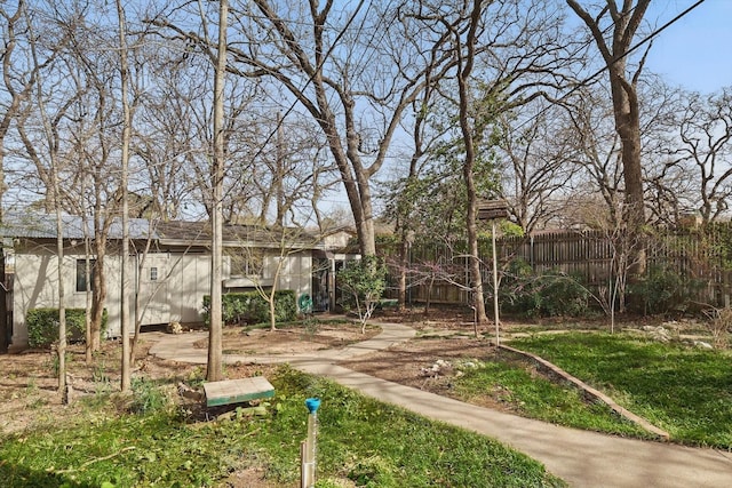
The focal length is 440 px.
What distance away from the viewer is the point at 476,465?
3391 millimetres

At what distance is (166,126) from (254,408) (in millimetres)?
5457

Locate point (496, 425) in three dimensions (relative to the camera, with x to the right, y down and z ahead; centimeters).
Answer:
(127, 176, 431)

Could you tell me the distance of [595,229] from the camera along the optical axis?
1219 cm

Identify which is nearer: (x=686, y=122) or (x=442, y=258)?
(x=442, y=258)

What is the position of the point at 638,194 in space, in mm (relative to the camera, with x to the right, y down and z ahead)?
(6556, -1182, 10688)

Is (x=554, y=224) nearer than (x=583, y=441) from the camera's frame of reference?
No

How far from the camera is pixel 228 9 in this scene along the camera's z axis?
18.6ft

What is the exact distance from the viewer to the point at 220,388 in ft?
15.1

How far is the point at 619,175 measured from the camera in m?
18.7

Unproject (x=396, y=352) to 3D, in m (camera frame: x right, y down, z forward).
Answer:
(0.53, 1.89, 7.75)

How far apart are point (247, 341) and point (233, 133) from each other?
5147 millimetres

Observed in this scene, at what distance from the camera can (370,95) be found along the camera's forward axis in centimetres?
1506

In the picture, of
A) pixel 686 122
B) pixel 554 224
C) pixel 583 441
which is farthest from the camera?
pixel 554 224

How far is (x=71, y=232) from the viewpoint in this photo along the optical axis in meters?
9.79

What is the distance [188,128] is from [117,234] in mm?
2989

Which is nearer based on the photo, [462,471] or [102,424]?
[462,471]

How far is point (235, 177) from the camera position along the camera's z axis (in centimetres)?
606

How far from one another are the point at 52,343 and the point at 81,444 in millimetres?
6878

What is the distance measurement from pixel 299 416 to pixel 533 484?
7.92 ft

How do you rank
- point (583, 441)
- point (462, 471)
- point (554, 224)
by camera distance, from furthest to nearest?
1. point (554, 224)
2. point (583, 441)
3. point (462, 471)

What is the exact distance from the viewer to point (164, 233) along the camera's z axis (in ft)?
39.7

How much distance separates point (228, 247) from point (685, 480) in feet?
37.2
